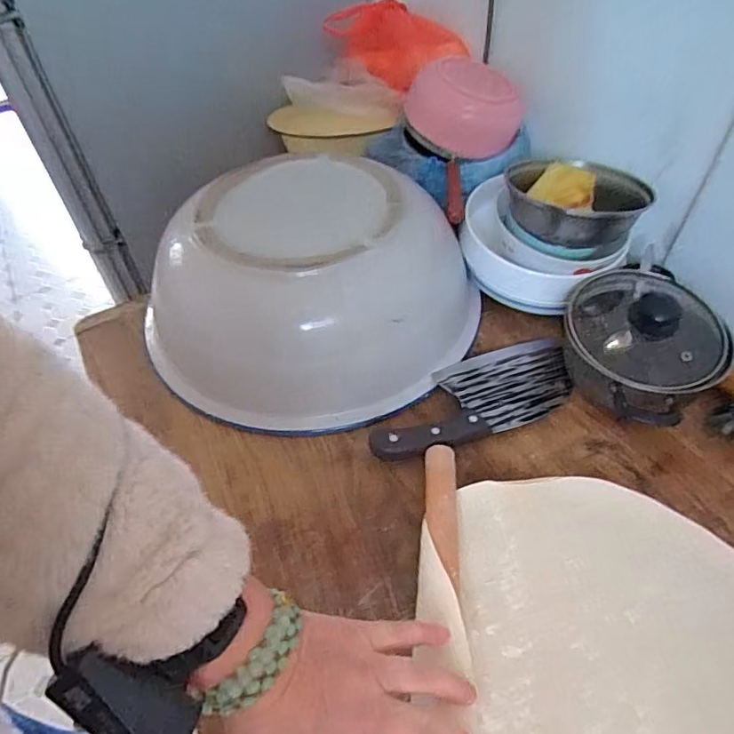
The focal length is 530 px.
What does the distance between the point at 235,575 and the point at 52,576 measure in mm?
87

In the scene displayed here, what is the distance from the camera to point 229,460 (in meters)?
0.512

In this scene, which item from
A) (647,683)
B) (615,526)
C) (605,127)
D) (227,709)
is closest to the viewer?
(227,709)

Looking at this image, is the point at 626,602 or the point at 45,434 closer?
the point at 45,434

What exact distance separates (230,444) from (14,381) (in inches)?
11.70

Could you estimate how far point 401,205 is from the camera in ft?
1.767

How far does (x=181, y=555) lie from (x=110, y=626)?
4.2 centimetres

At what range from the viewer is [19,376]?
0.782 ft

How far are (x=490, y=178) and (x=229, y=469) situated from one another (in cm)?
45.5

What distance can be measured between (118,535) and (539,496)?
0.333 m

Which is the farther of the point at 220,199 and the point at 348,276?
the point at 220,199

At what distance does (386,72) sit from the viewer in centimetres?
76.9

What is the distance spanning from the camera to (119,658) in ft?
0.844

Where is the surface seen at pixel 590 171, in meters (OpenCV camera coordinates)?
(0.238, -0.209, 0.564)

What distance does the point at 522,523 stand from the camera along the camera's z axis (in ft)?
1.450

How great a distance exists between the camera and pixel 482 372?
551mm

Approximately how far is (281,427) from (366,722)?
272mm

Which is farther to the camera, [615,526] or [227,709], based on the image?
[615,526]

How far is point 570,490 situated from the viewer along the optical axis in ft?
1.479

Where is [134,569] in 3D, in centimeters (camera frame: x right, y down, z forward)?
(-11.2, 9.8, 25.6)

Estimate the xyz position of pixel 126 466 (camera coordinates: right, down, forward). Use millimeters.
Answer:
(-123, 51, 272)

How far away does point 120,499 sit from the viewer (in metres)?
0.263

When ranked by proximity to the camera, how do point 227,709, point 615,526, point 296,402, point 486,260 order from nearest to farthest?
point 227,709
point 615,526
point 296,402
point 486,260
